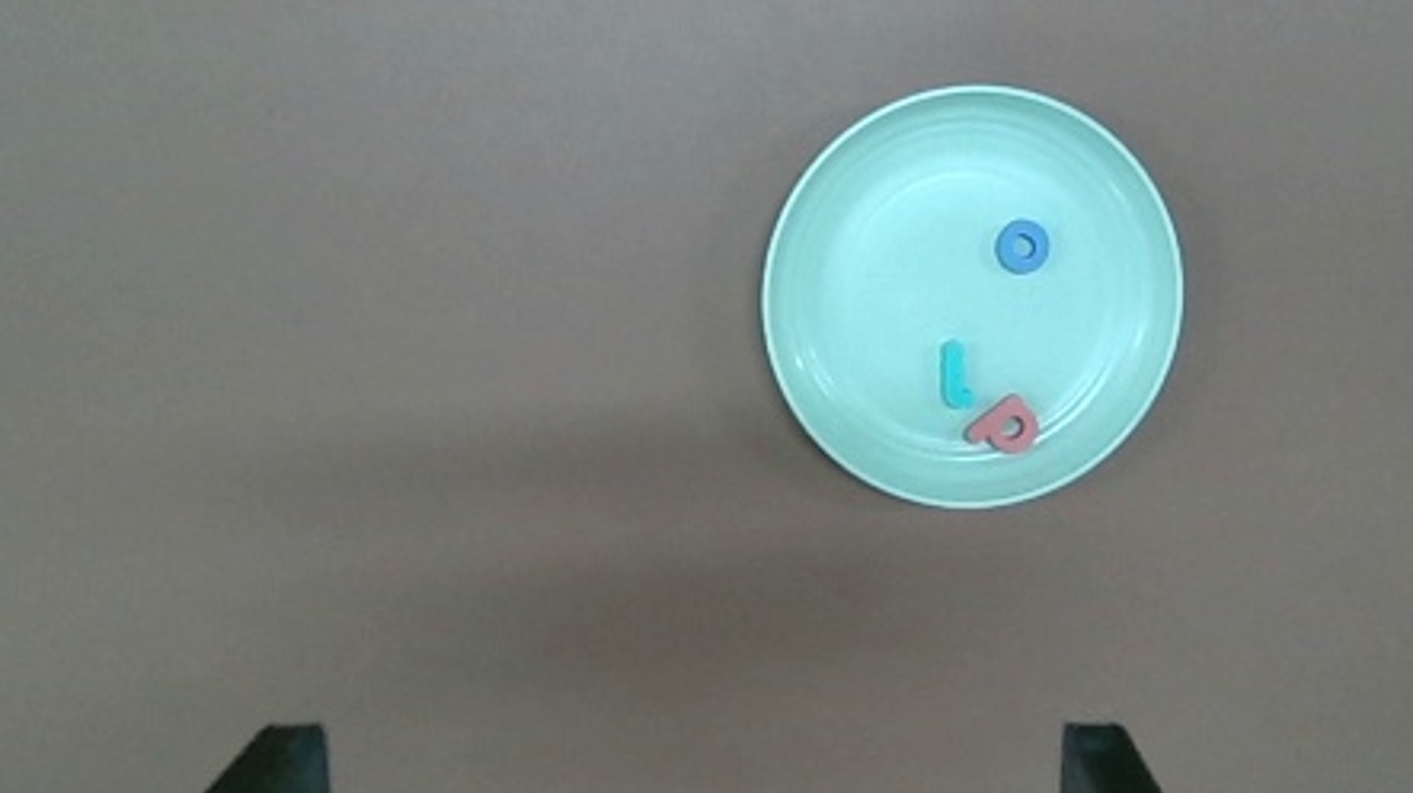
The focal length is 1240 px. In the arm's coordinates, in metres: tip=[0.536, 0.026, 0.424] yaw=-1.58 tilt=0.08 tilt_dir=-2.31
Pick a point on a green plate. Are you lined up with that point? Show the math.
Green plate: pixel (883, 270)
Going straight down, the gripper lands at: (704, 291)
Error right in the image ~ 0.085 m
Error up in the image ~ 0.008 m
Image right, in the arm's axes = (cos(yaw), sin(yaw)) = (cos(-1.58), sin(-1.58)) = (-0.009, -1.000)
Image up, in the arm's axes = (-sin(yaw), cos(yaw)) = (1.000, -0.009)
Move = error right * image right + error up * image up = 0.085 * (-0.009, -1.000) + 0.008 * (1.000, -0.009) = (0.007, -0.085) m
New position = tip + move = (0.536, 0.026) + (0.007, -0.085) = (0.543, -0.059) m
Distance to move = sqrt(0.007**2 + (-0.085)**2) = 0.085 m
Lined up (within 0.02 m)? 0.085 >= 0.02, so no
